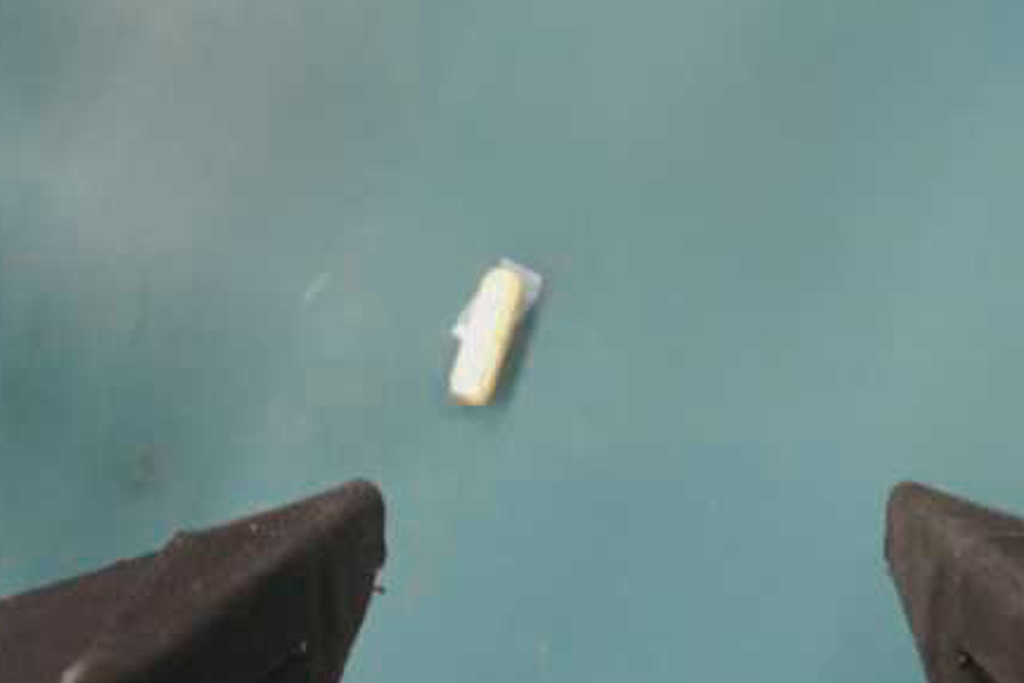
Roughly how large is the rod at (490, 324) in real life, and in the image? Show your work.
Real size ~ 2.9 cm
Edge pixels: (457, 403), (517, 264)
Apparent size = sqrt((517 - 457)**2 + (403 - 264)**2) = 151 px
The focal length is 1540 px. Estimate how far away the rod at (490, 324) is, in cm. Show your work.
Distance = focal length * real size / apparent size = 1540 * 2.9 / 151 = 29.6 cm
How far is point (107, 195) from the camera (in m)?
0.288
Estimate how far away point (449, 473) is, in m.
0.287
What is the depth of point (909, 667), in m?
0.289
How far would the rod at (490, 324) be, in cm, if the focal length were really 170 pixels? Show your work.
Distance = focal length * real size / apparent size = 170 * 2.9 / 151 = 3.3 cm
